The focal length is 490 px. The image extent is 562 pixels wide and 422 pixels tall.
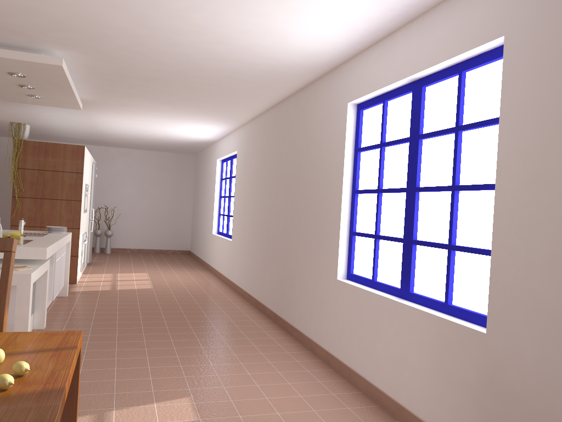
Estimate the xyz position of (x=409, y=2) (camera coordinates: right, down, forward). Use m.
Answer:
(0.75, -1.22, 2.85)

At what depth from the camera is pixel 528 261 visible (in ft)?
6.95

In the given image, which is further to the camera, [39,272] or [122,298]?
[122,298]

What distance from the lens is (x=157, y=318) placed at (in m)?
5.23

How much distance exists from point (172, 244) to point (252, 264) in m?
6.09

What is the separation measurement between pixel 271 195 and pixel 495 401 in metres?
3.89

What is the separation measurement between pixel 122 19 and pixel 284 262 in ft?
9.42

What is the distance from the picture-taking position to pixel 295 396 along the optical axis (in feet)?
10.7

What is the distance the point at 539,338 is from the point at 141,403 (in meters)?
2.27

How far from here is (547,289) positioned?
2.02m

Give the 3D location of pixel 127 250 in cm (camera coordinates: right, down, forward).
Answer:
(-371, 96, 1173)

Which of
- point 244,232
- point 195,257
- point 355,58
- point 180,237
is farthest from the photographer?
point 180,237

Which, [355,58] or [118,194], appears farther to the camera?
[118,194]

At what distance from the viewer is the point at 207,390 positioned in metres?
3.28

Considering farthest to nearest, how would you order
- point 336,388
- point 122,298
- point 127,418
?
point 122,298 → point 336,388 → point 127,418

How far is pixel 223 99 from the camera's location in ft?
18.8

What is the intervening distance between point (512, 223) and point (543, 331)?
486 millimetres

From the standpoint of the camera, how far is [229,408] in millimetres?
3005

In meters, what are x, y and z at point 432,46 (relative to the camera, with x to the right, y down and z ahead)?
(0.90, -0.97, 2.89)

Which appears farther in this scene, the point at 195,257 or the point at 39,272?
the point at 195,257

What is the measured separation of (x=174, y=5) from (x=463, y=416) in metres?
2.91

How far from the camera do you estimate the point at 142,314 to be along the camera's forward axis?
5.40 metres

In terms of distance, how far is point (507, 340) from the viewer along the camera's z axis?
2.21 m
